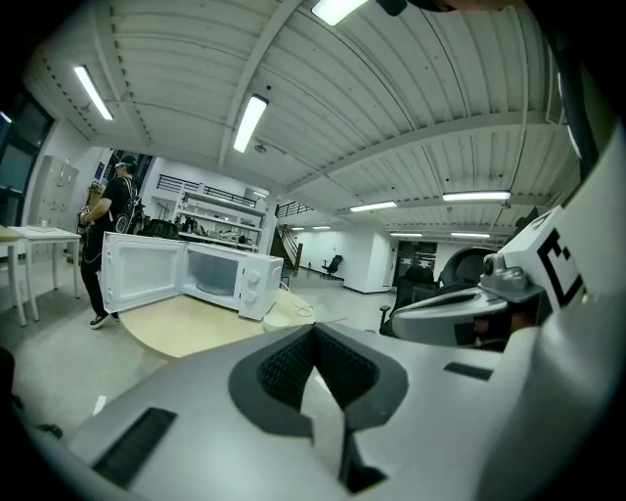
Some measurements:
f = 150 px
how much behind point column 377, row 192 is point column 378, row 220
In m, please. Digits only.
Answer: 1.80
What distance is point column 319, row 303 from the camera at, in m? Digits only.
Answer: 3.44
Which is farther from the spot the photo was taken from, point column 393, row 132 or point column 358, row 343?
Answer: point column 393, row 132
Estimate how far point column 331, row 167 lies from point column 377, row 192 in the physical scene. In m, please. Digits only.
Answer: 1.42
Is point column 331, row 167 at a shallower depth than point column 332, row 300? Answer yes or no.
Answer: Yes
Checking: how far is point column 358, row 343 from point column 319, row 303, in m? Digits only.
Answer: 3.60
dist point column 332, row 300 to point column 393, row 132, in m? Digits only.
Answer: 3.79
